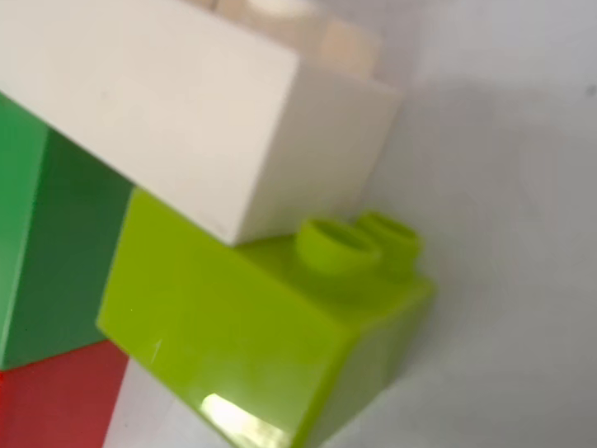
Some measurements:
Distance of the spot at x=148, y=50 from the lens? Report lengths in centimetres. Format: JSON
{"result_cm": 6.2}
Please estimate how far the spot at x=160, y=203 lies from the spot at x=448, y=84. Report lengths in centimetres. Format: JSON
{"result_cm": 4.0}
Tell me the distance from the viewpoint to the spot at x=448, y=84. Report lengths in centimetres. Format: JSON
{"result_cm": 7.8}
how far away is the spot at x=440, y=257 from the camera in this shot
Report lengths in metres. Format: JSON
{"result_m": 0.080}
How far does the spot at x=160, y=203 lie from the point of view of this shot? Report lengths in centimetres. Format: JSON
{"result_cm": 6.2}
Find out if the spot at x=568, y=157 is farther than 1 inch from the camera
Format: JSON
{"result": true}
